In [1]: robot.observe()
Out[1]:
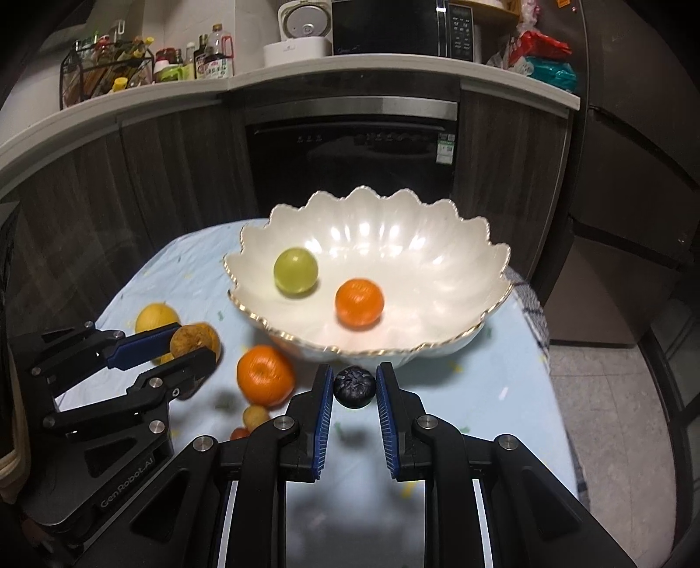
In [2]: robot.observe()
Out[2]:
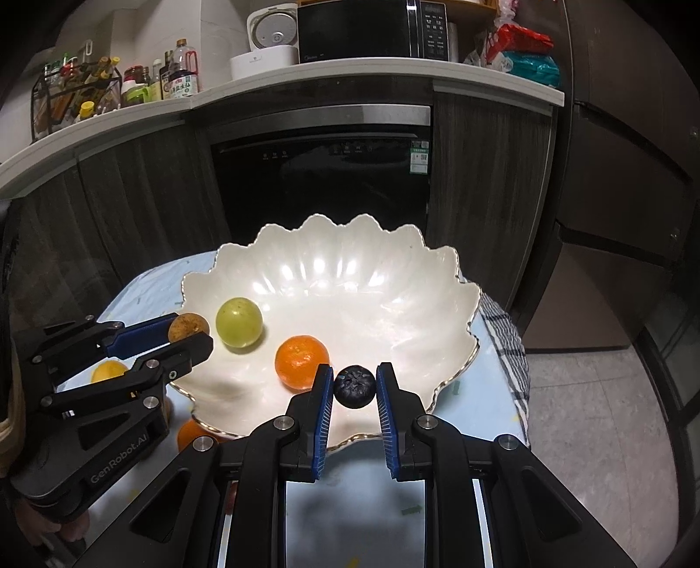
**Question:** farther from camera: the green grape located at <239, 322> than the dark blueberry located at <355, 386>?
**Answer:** Yep

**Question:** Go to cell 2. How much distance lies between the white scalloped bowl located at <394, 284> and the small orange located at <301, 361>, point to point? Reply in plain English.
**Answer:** Somewhere around 147 mm.

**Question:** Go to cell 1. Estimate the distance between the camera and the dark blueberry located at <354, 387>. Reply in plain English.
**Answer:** 118 mm from the camera.

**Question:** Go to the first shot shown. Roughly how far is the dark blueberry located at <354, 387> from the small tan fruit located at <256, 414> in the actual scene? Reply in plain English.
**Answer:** Estimated: 100 mm.

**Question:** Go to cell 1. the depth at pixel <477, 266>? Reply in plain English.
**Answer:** About 264 mm from the camera.

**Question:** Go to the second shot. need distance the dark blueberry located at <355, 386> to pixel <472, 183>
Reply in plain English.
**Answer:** Looks like 646 mm.

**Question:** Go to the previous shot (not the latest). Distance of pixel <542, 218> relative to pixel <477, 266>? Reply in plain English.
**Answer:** Just about 606 mm.

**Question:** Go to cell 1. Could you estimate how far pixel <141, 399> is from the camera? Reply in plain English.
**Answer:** I'd say 84 mm.

